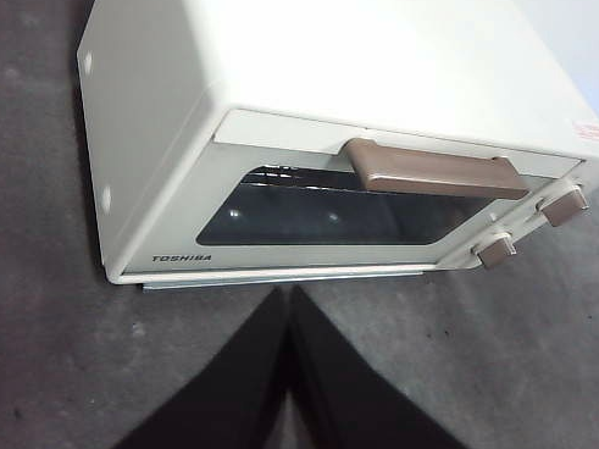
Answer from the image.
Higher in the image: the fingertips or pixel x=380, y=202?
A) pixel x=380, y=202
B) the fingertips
A
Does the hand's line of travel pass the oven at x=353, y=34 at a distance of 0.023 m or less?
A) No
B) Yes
A
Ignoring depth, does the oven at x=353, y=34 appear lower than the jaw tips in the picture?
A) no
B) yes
A
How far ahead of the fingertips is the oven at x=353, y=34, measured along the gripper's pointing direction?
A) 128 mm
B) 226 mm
B
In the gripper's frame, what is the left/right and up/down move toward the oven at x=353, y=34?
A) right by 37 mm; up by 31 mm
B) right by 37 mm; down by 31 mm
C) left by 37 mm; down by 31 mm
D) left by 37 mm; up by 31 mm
A
